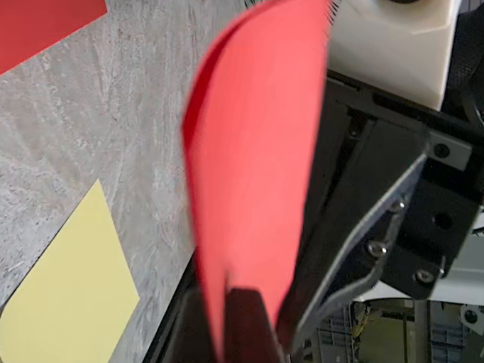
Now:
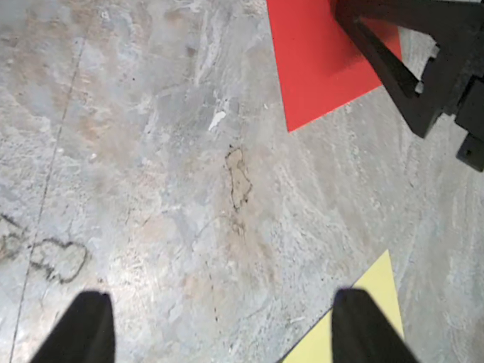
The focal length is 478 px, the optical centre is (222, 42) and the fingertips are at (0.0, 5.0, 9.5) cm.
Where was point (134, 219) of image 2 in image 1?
out of view
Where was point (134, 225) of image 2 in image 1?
out of view
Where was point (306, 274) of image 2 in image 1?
[20, 224]
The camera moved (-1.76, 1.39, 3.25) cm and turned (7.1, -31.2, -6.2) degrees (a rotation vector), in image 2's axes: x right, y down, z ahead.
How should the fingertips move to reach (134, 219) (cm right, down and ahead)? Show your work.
Same point in image 1: out of view, so can't triangulate
Depth by eye ≈ 19.8 cm
Right of the camera ≈ -3.6 cm
Down from the camera ≈ 6.8 cm
From the fingertips = (right, down, depth) - fingertips = (-3.6, 6.8, 19.8) - (0.0, 5.0, 9.5) = (-3.6, 1.8, 10.3) cm
Would the fingertips close on that exact spot? no
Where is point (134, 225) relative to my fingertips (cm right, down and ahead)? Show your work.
Same point in image 1: out of view, so can't triangulate
Depth by eye ≈ 19.7 cm
Right of the camera ≈ -3.6 cm
Down from the camera ≈ 7.0 cm
From the fingertips = (right, down, depth) - fingertips = (-3.6, 7.0, 19.7) - (0.0, 5.0, 9.5) = (-3.6, 2.0, 10.2) cm
Would the fingertips close on that exact spot? no
